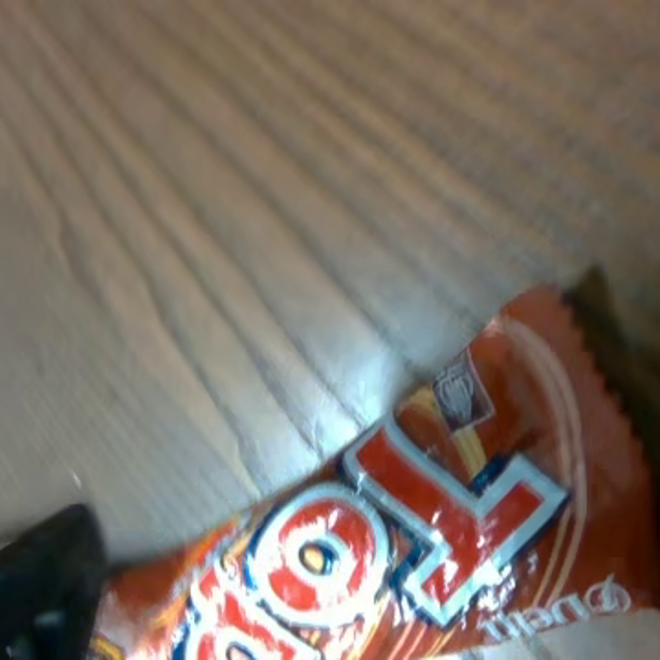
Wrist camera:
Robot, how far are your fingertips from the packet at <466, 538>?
16 millimetres
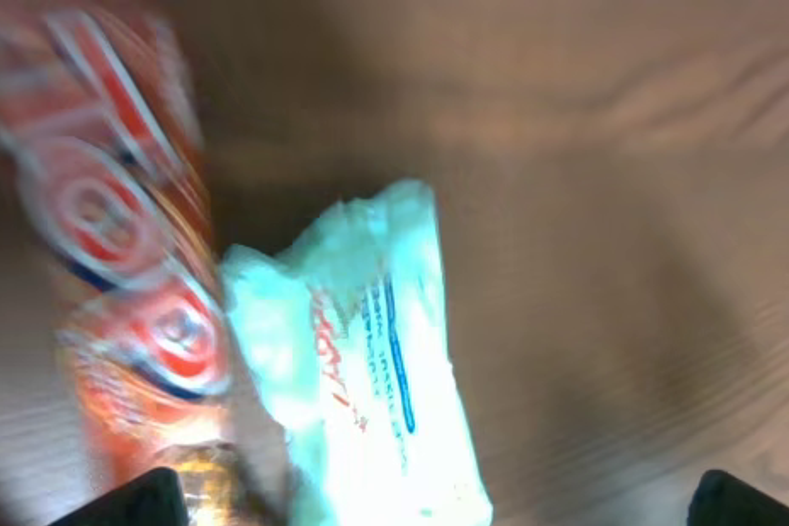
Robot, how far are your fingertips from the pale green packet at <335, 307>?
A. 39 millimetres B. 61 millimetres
B
